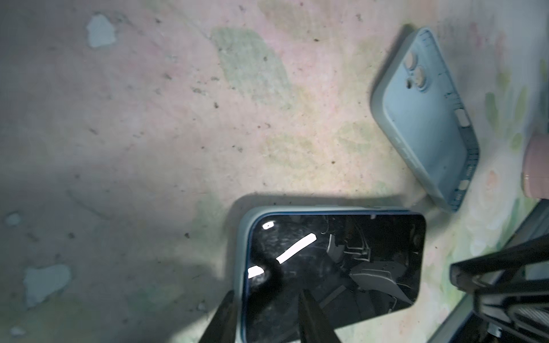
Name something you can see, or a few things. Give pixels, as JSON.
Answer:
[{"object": "pale blue phone case", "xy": [242, 237]}]

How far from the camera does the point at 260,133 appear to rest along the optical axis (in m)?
0.106

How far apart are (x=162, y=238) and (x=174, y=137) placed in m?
0.044

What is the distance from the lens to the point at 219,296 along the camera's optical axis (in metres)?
0.105

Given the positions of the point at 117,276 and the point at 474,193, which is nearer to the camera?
the point at 117,276

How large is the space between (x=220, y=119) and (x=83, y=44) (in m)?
0.055

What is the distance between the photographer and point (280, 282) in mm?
96

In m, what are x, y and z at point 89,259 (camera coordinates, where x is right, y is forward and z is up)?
(-0.074, 0.080, -0.028)

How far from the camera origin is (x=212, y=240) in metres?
0.101

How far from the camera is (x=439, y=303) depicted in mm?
211

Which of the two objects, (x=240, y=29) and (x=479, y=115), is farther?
(x=479, y=115)

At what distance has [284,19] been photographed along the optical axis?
0.106 meters

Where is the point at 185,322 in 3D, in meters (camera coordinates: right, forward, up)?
(-0.042, 0.099, -0.064)

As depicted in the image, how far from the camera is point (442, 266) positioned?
205 mm

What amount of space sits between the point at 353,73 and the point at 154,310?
0.173 meters

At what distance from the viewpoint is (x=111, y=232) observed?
83mm

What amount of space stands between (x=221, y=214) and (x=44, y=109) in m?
0.077
